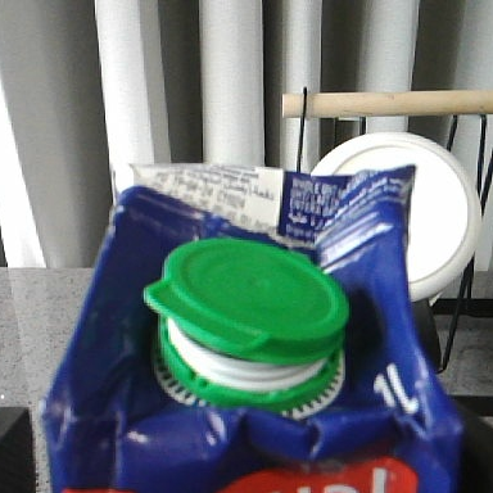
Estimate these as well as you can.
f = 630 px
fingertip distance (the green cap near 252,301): 0.036 m
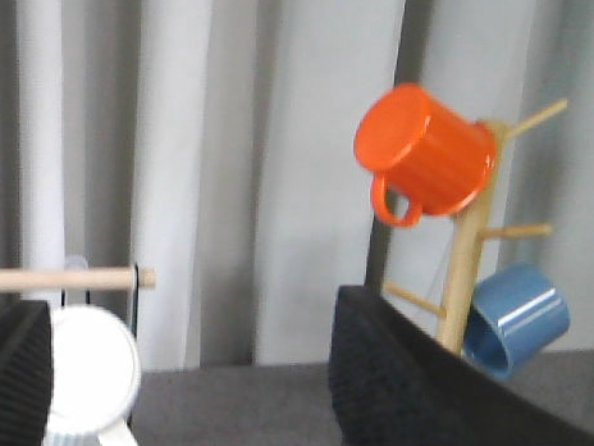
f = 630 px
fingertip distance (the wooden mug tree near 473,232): 0.405 m
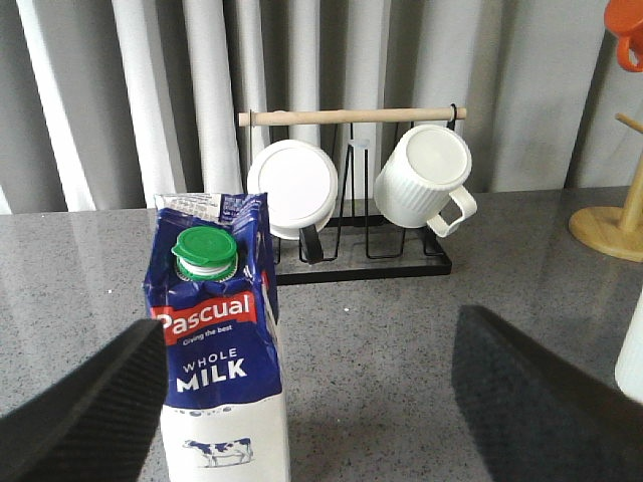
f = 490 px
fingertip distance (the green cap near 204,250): 0.144 m
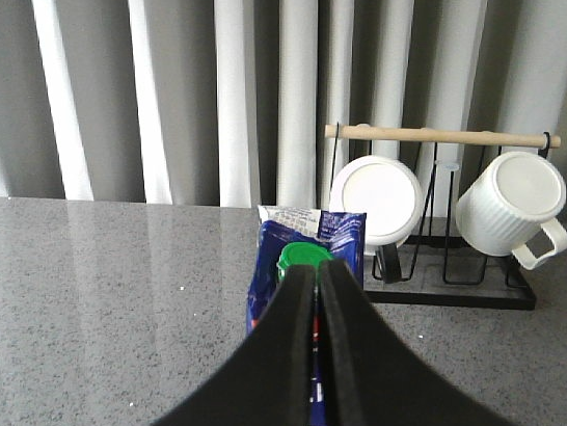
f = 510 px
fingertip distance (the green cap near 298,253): 0.148 m
